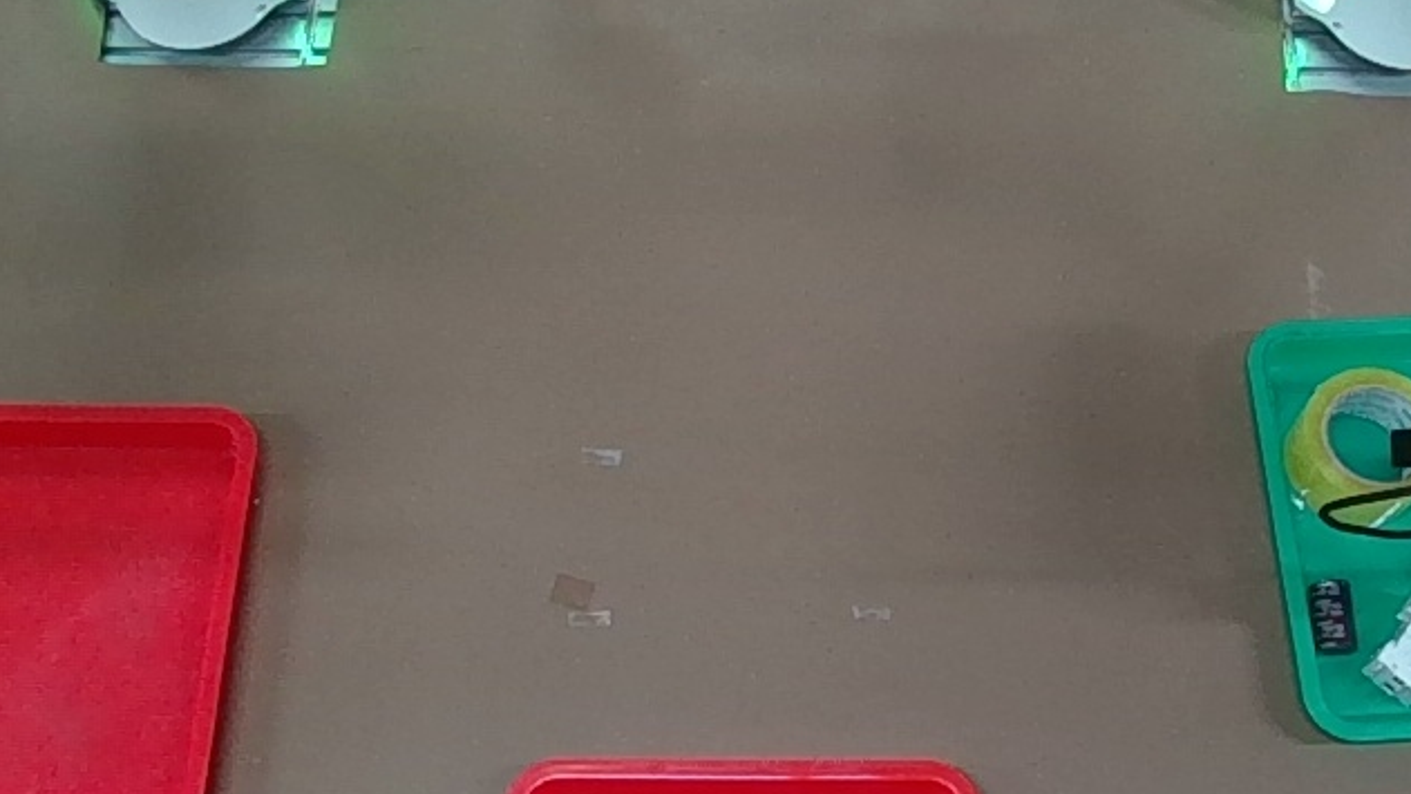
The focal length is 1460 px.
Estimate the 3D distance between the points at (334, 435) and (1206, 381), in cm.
69.5
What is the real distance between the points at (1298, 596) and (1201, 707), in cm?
10.9
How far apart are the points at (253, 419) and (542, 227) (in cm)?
28.1
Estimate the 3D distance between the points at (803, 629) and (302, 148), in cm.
60.0
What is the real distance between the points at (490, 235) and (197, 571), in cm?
35.9
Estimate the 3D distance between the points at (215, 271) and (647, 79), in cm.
39.5
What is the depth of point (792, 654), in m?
1.10
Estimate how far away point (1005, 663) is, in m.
1.09
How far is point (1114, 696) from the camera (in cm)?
108.5
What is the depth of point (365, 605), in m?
1.11
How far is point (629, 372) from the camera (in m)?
1.17
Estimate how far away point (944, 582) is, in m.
1.11
